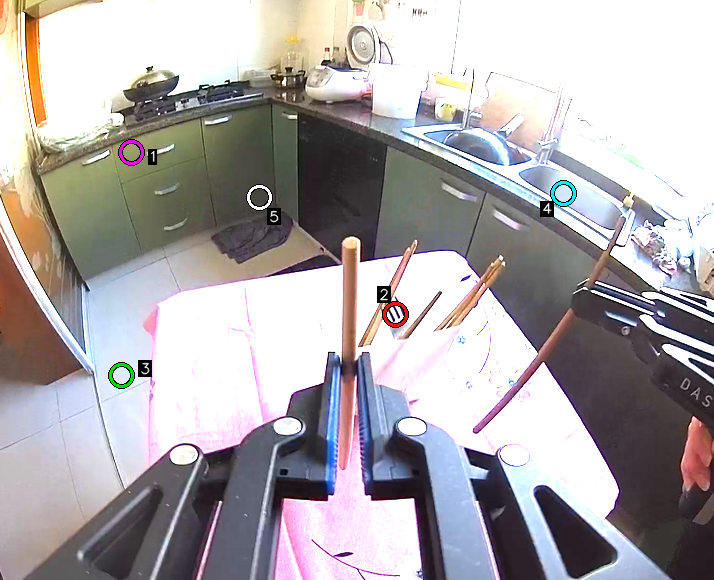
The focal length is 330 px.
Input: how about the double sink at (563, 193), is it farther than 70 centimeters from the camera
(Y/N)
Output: Y
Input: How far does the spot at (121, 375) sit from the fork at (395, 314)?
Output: Roughly 134.4 centimeters
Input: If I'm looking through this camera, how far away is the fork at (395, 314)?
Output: Roughly 34.0 centimeters
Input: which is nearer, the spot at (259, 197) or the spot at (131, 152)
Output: The spot at (131, 152)
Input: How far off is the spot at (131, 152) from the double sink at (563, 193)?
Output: Roughly 186.1 centimeters
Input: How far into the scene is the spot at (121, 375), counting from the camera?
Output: Roughly 111.3 centimeters
